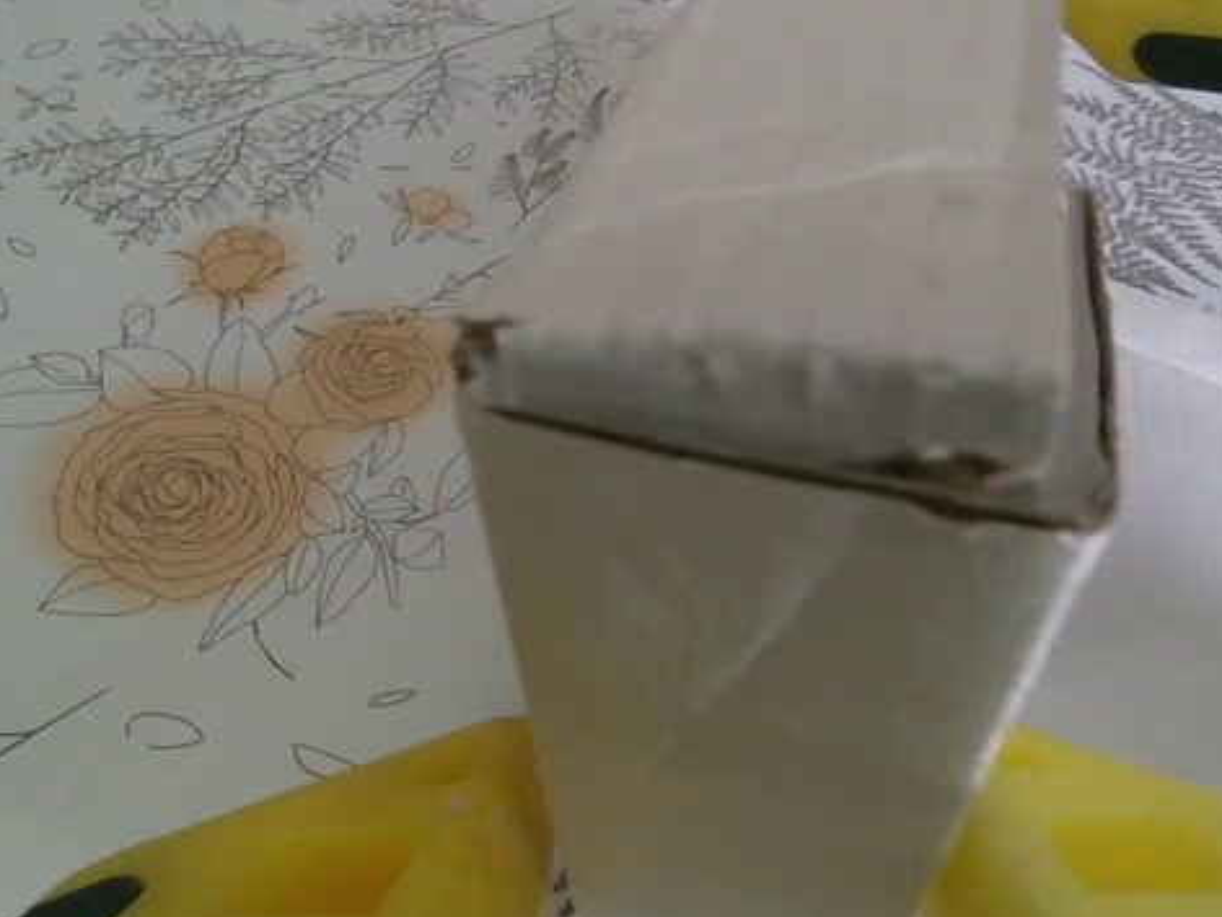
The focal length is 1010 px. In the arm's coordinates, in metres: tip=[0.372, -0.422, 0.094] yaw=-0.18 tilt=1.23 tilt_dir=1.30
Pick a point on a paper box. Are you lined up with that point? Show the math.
Paper box: pixel (803, 286)
Going straight down, the gripper lands at: (727, 762)
Offset right in the image ≈ -0.012 m, after correcting for the viewing angle (in raw pixels, the point is right of the landing spot)
Offset up in the image ≈ -0.005 m, after correcting for the viewing angle (in raw pixels, the point is above the landing spot)
Image right, in the arm's axes = (cos(yaw), sin(yaw)) = (cos(-0.18), sin(-0.18)) = (0.984, -0.179)
Image up, in the arm's axes = (-sin(yaw), cos(yaw)) = (0.179, 0.984)
Move = offset right × image right + offset up × image up = -0.012 × (0.984, -0.179) + (-0.005) × (0.179, 0.984) = (-0.013, -0.003) m
Target = tip + move = (0.372, -0.422) + (-0.013, -0.003) = (0.359, -0.425) m
Distance to move = √((-0.013)² + (-0.003)²) = 0.013 m
Lined up (within 0.02 m)? 0.013 < 0.02, so yes
